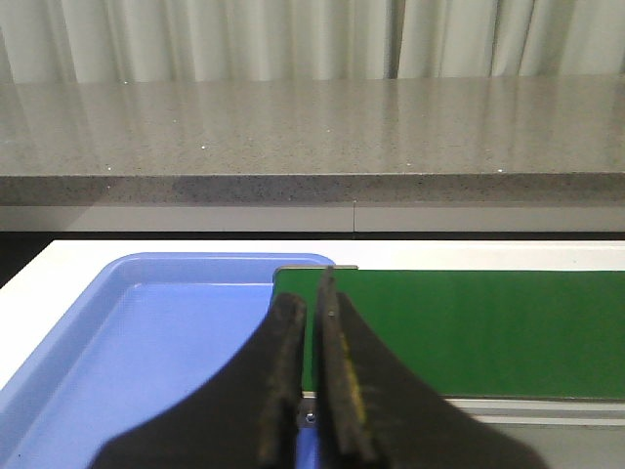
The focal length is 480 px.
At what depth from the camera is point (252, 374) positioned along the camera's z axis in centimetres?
7.8

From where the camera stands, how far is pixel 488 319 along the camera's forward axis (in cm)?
37.6

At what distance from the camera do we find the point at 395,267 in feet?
1.887

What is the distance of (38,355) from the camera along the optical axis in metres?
0.404

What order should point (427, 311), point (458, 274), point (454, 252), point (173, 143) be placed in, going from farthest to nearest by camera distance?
point (173, 143)
point (454, 252)
point (458, 274)
point (427, 311)

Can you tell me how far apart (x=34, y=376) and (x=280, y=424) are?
403mm

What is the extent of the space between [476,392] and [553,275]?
0.548 ft

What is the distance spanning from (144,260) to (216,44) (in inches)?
29.46

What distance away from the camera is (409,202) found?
0.608 metres

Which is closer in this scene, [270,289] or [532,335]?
[532,335]

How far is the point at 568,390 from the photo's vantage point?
12.24 inches

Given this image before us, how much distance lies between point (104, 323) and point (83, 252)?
0.173m

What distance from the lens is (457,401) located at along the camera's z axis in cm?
31.0

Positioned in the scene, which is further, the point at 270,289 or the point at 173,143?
the point at 173,143

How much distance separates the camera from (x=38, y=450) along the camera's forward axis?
1.172ft

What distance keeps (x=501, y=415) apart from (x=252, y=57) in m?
1.010

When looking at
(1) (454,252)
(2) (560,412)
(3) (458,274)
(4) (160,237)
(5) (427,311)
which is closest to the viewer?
(2) (560,412)

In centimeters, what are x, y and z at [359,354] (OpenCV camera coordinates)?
(0.8, 2.5, 8.5)

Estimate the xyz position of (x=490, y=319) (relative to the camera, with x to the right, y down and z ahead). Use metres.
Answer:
(0.139, 0.083, 0.376)

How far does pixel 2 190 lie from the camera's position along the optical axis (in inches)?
24.71

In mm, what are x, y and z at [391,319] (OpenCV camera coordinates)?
(62, 85, 381)

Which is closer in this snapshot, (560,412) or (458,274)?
(560,412)
